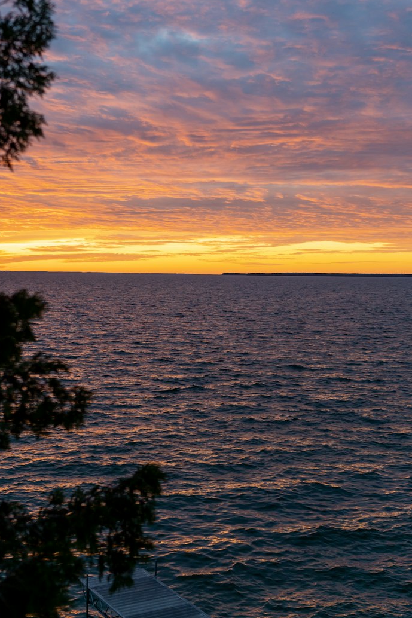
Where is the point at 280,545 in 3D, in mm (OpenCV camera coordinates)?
(3278, 10433, 29252)

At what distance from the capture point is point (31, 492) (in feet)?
111

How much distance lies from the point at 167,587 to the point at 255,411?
103ft

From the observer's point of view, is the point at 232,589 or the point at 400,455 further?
the point at 400,455

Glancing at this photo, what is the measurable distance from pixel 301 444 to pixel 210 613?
73.6ft

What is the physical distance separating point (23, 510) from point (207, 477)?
29.2 metres

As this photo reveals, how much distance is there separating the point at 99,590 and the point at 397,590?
11520mm

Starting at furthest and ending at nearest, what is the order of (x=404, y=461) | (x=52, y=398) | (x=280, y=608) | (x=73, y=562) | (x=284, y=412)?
(x=284, y=412), (x=404, y=461), (x=280, y=608), (x=52, y=398), (x=73, y=562)

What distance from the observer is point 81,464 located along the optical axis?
38838 mm

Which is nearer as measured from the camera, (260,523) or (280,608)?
(280,608)

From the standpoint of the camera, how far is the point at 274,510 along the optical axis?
33209 mm

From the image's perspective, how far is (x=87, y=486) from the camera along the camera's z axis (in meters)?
34.1

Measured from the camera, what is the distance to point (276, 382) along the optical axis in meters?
66.3

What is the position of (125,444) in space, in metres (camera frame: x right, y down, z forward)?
(-5.32, 8.89, 42.87)

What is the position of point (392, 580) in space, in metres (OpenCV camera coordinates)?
(7.39, 10.77, 26.59)

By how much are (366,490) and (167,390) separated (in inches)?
1106

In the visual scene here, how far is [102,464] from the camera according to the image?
38.5m

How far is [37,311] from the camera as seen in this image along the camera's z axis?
26.0 ft

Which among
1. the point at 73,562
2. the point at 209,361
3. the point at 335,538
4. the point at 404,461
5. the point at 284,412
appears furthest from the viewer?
the point at 209,361

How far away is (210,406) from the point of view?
5542cm

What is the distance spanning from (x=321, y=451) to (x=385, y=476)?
532 cm

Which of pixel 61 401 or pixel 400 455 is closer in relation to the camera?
pixel 61 401

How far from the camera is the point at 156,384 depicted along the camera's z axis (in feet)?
213
